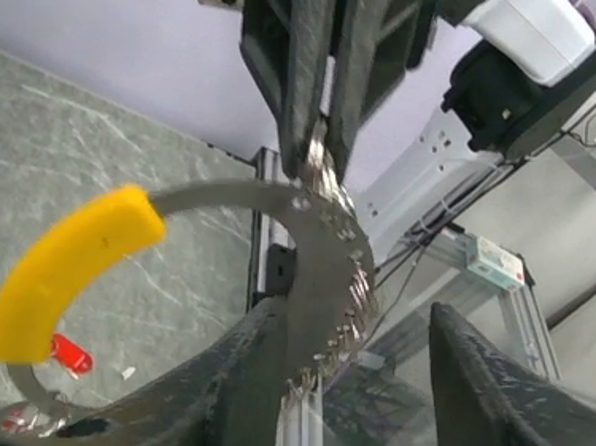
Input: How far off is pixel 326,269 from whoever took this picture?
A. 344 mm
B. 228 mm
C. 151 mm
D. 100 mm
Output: C
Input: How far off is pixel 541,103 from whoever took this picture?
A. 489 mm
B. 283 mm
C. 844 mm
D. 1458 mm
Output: A
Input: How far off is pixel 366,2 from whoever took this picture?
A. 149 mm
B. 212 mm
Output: A
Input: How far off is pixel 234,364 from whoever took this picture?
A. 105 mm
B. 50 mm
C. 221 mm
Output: A
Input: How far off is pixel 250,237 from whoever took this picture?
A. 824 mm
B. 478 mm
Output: A
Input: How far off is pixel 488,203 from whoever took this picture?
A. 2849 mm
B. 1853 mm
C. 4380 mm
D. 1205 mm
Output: D
